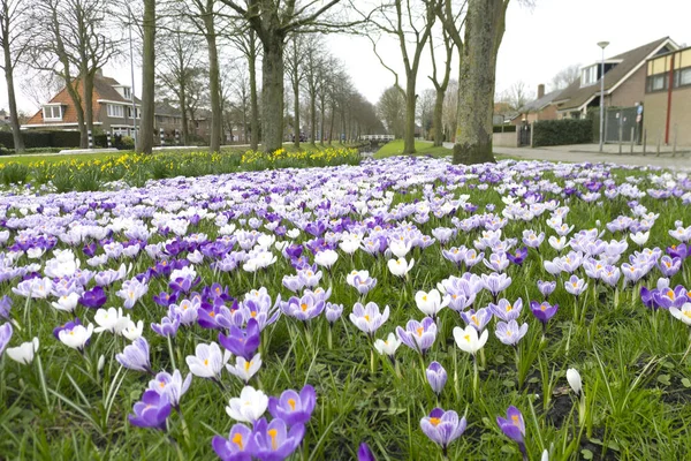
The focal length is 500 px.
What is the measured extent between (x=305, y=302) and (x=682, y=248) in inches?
62.7

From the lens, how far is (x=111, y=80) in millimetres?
68875

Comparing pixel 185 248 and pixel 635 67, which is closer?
pixel 185 248

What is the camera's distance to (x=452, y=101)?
74562mm

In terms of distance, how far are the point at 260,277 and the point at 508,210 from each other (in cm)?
163

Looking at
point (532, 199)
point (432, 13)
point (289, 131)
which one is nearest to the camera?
point (532, 199)

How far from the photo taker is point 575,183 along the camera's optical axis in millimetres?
4996

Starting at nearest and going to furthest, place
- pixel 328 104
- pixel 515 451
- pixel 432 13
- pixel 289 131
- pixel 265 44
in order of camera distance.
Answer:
1. pixel 515 451
2. pixel 265 44
3. pixel 432 13
4. pixel 328 104
5. pixel 289 131

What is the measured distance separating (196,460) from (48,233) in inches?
110

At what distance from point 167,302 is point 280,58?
47.4 ft

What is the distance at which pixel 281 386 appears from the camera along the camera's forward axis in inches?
55.5

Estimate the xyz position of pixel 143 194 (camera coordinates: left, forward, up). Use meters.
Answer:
(2.23, 5.48, 0.40)

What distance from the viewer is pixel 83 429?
120 cm

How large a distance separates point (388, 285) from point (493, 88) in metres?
8.07

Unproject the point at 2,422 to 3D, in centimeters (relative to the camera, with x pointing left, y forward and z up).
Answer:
(80, 117, -45)

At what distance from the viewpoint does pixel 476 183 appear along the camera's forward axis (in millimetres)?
5938

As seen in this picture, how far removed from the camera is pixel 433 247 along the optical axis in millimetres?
2838

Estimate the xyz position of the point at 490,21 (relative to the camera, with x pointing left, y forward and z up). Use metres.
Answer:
(-2.48, 8.53, 3.59)

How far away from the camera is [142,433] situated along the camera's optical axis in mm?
1139

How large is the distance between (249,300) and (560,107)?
51320 millimetres

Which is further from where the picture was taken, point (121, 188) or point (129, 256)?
point (121, 188)

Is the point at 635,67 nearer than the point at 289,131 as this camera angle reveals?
Yes

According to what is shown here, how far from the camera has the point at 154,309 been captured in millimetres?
1961
